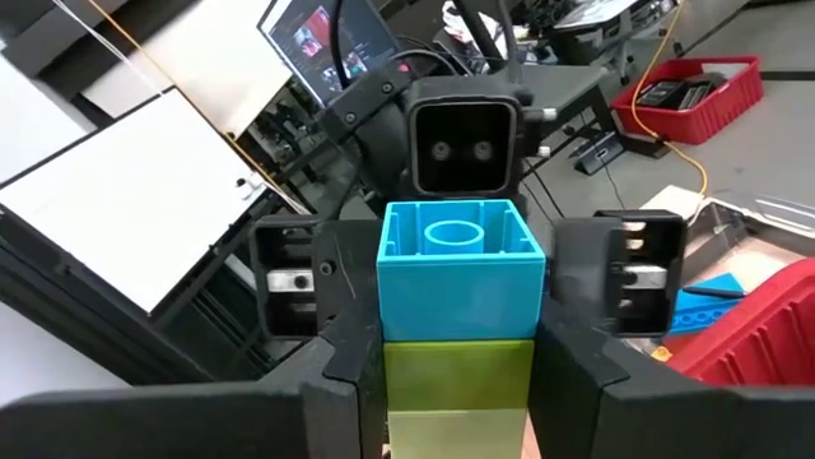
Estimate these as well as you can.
Sorting by position in the frame with the highest in the image listed first, which of the green block @ (451, 375) or the blue block @ (460, 259) comes first? the blue block
Scrolling through this picture from its upper end, which of the blue block @ (460, 259) or the green block @ (451, 375) do you come across first? the blue block
